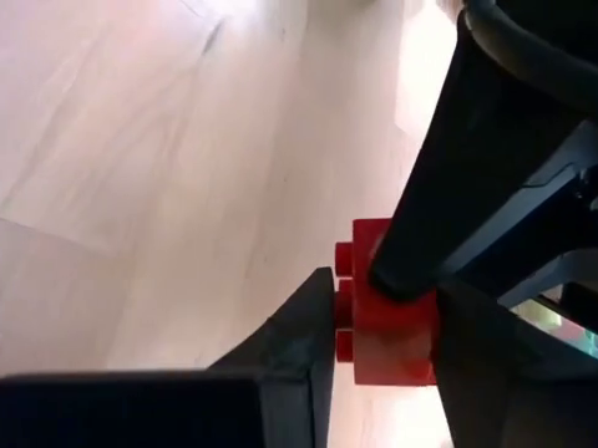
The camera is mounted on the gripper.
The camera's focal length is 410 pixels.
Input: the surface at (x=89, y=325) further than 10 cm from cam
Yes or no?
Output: Yes.
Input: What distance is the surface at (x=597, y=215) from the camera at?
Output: I'd estimate 0.125 m.
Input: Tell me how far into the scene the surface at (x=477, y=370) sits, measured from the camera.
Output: About 0.066 m.
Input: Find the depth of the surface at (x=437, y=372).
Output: Close to 0.087 m.
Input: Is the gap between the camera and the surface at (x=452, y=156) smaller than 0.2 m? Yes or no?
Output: Yes.
